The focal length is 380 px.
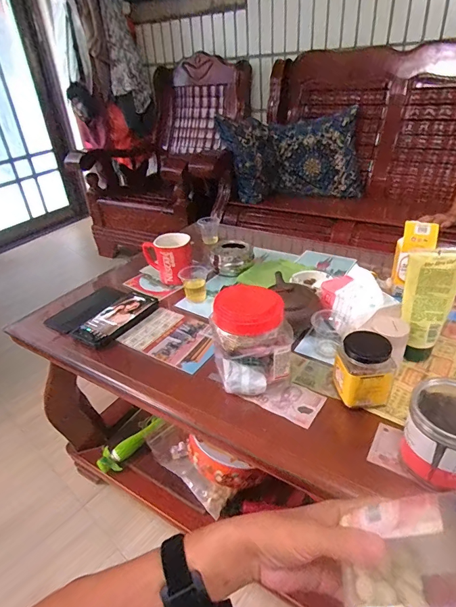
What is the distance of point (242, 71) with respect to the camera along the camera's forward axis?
87.22 inches

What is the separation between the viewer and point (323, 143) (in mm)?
1851

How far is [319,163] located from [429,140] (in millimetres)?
490

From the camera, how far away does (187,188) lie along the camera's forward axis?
1795mm

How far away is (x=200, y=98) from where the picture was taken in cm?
233.0

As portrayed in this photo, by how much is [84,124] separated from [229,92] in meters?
0.955

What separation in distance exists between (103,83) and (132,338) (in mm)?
2379

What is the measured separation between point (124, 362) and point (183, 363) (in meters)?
0.114

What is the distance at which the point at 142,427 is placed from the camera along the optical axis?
36.11 inches

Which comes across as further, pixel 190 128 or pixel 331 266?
pixel 190 128

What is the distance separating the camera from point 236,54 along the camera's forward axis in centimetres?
224.4

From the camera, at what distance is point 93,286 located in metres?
0.858

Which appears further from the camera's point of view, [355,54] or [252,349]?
[355,54]

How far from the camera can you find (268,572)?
314 mm

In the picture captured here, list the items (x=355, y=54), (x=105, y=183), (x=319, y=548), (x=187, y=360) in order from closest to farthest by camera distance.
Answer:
(x=319, y=548), (x=187, y=360), (x=355, y=54), (x=105, y=183)

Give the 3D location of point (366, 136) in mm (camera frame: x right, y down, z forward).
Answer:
(670, -808, 1830)

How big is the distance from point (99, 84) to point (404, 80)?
5.988 ft

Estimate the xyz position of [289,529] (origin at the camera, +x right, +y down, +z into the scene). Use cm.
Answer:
(4.9, 18.1, 30.1)

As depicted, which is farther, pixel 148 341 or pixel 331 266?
pixel 331 266

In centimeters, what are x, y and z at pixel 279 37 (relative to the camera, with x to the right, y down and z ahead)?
(28.2, -147.1, 208.6)

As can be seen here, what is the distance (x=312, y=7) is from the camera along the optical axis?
6.369ft

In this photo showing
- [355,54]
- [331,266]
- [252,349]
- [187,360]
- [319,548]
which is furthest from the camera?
[355,54]

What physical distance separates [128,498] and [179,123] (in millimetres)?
2158
